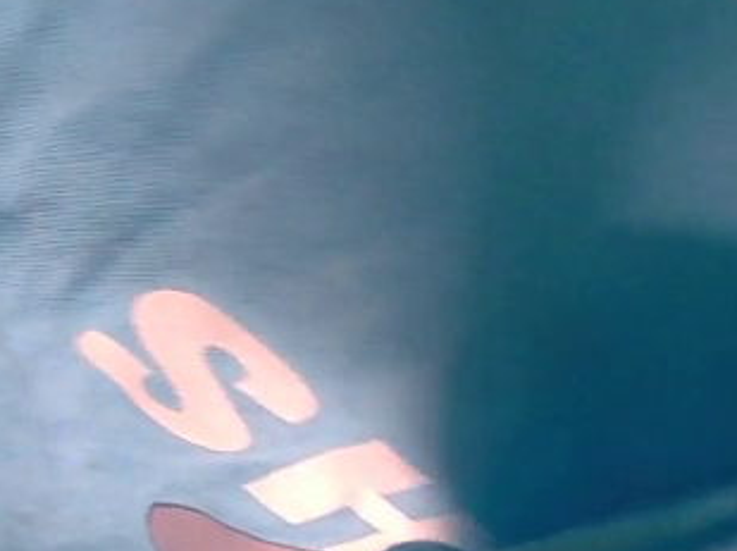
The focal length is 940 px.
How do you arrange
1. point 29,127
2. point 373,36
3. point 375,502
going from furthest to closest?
point 375,502 → point 29,127 → point 373,36

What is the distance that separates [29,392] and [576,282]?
97mm

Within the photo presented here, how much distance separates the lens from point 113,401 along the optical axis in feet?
0.469

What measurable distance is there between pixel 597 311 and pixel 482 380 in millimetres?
18

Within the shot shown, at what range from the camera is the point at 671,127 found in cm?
7.9

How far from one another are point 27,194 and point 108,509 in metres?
0.071

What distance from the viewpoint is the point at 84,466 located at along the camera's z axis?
16.1 cm

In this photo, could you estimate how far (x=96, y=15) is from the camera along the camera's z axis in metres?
0.096

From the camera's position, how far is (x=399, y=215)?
0.318ft

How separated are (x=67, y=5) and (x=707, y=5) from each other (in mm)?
63

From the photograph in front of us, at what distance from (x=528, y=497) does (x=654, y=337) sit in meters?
0.034

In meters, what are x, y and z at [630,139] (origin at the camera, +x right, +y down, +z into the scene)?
(0.023, -0.012, 0.081)

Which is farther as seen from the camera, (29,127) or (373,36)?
(29,127)

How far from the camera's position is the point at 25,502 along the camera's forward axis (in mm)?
180

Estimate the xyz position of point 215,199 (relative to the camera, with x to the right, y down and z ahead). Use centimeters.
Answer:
(-1.7, -0.9, 10.6)

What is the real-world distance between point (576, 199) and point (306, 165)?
0.092 ft

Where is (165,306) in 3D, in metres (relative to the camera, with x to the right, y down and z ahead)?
(-0.027, 0.004, 0.123)

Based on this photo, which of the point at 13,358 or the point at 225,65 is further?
the point at 13,358

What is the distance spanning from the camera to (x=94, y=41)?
0.099 meters

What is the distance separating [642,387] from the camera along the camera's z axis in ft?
0.324

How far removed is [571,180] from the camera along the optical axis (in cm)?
8.6

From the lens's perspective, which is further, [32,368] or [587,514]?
[32,368]

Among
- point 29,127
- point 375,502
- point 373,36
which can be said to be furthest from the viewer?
point 375,502
